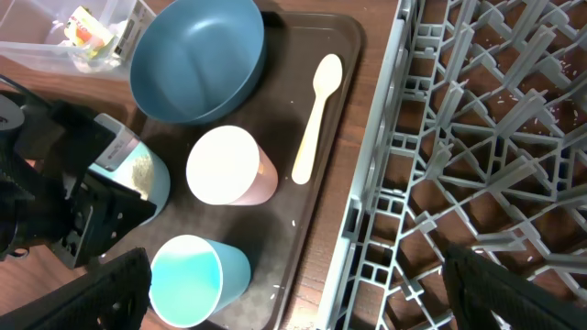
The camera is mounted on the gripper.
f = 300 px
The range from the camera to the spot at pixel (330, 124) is 34.5 centimetres.
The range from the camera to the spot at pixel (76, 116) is 25.6 centimetres.
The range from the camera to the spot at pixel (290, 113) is 37.1 centimetres.
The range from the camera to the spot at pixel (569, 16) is 29.7 centimetres.
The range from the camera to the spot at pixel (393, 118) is 30.4 centimetres.
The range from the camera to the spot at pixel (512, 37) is 30.1 centimetres.
